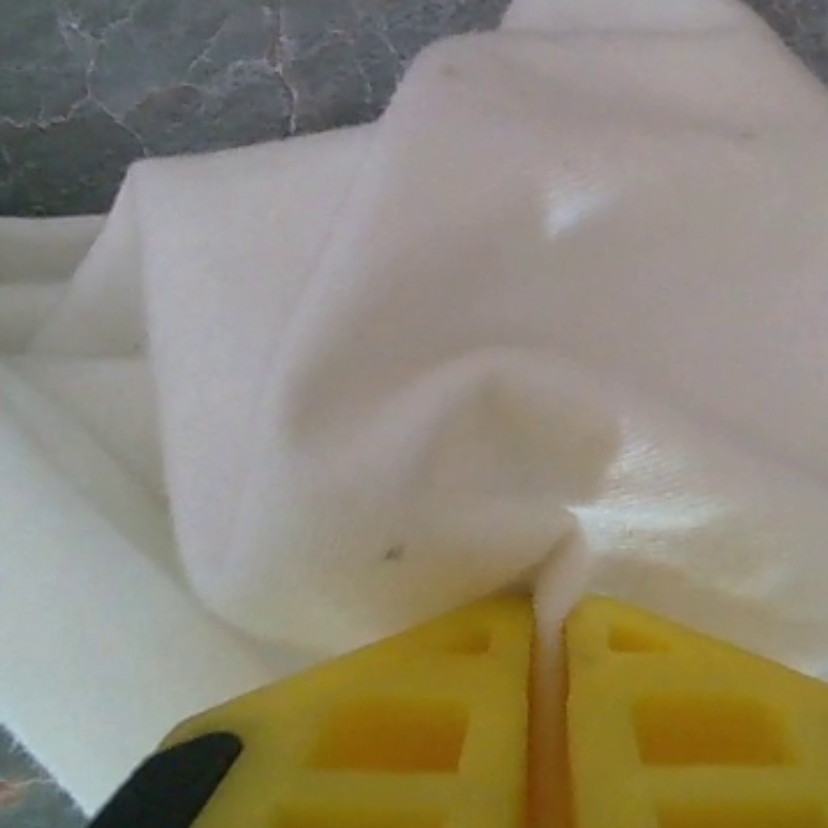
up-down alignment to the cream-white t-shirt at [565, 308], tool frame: 0.03 meters up
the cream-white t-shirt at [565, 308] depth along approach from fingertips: 0.02 meters
